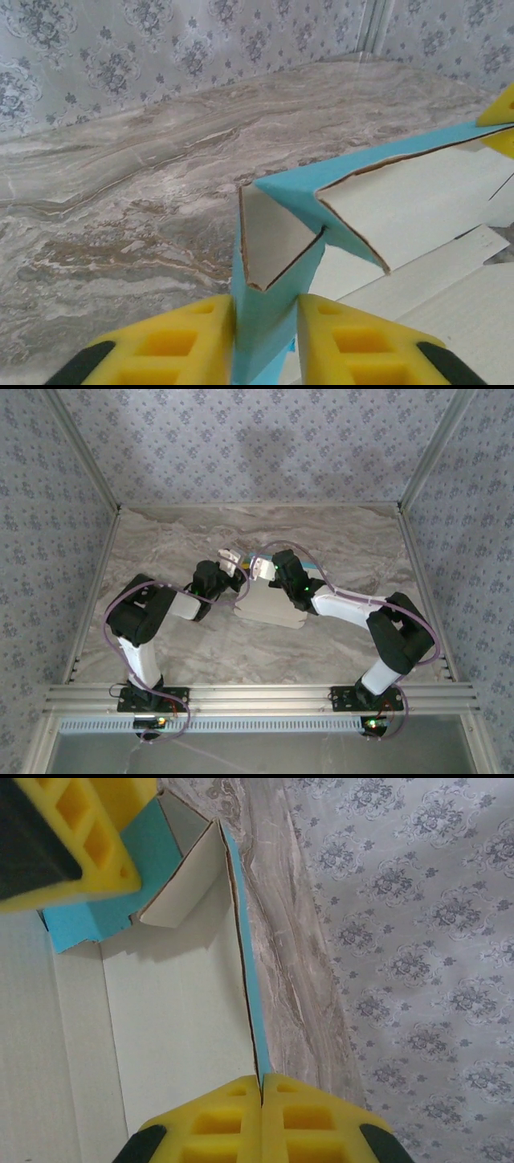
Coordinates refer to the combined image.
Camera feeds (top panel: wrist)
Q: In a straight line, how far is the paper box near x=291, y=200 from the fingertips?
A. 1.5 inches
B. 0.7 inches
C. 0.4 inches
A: A
